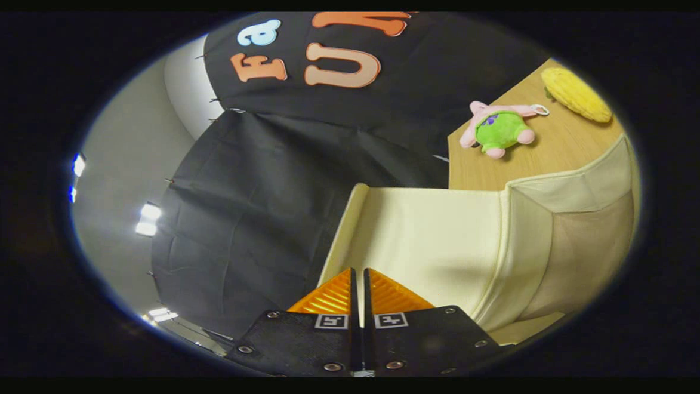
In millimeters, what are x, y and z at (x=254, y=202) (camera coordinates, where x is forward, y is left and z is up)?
(735, 391, -21)

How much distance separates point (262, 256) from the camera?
0.66 meters

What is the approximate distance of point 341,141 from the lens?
35.74 inches

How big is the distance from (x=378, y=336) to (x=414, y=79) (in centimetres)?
78.9

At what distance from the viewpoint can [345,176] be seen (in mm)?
884

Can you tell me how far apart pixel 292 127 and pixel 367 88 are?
1.379 feet

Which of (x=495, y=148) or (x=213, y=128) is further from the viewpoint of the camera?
(x=213, y=128)

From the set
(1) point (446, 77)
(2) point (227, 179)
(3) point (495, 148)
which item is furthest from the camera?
(2) point (227, 179)

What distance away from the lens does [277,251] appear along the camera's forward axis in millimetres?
683

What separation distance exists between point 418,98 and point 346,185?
523 millimetres

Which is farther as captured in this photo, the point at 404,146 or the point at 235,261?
the point at 404,146

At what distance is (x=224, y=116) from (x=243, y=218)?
65.7 centimetres

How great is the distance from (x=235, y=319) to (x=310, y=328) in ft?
2.69

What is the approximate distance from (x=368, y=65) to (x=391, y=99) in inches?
7.65

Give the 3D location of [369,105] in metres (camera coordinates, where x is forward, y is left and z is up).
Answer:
(0.761, -0.079, 0.453)

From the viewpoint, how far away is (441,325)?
55 mm

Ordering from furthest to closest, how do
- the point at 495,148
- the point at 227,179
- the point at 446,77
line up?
the point at 227,179 > the point at 446,77 > the point at 495,148

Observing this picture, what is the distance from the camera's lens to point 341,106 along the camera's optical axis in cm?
80.1

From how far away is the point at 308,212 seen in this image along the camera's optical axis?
770 millimetres

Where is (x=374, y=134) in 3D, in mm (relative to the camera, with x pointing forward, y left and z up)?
(917, -118, 358)

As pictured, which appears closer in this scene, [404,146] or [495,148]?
[495,148]

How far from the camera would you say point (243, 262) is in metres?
0.63

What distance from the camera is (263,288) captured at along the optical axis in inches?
24.23
